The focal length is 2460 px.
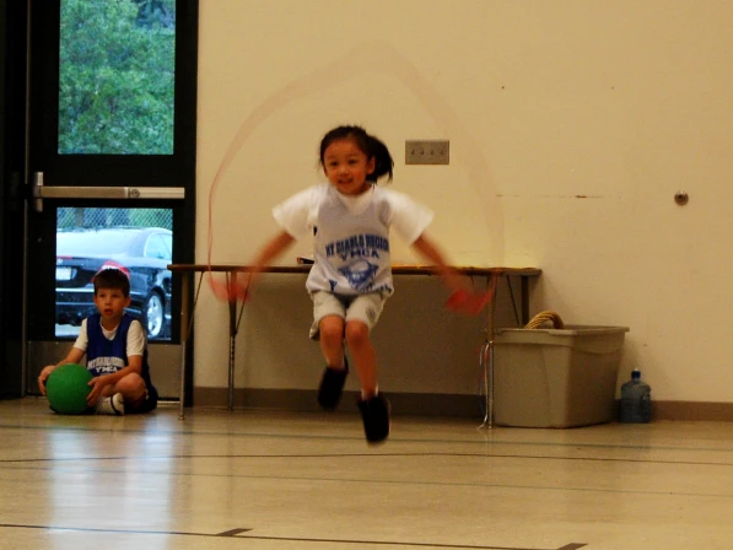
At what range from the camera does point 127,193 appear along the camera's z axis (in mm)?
13410

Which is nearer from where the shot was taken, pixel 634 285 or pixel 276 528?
pixel 276 528

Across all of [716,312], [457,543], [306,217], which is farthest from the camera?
[716,312]

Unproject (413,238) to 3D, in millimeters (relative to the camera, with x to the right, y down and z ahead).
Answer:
(154, -120, 8119)

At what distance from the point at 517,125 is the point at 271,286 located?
1.56 metres

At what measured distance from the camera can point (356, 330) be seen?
7814 millimetres

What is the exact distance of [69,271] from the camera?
13.8 meters

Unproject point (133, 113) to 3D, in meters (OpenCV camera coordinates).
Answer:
(-1.29, -0.90, 13.62)

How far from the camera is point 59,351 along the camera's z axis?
45.3ft

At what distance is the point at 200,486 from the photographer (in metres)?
7.29

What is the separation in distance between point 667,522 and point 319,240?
2353 millimetres

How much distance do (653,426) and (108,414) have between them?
104 inches

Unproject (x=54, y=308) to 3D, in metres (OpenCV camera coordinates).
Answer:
(-1.76, 0.19, 13.83)

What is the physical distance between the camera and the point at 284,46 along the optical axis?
13066mm

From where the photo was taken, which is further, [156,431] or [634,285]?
[634,285]

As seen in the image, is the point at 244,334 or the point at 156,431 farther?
the point at 244,334

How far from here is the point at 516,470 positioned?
27.4ft

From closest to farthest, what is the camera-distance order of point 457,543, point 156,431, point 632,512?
point 457,543 → point 632,512 → point 156,431

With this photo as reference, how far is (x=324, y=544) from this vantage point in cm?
552

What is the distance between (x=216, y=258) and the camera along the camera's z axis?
13.2m

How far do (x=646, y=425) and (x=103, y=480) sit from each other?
502 centimetres

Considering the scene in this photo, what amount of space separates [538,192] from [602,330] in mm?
1158

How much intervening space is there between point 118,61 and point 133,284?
4.09 feet
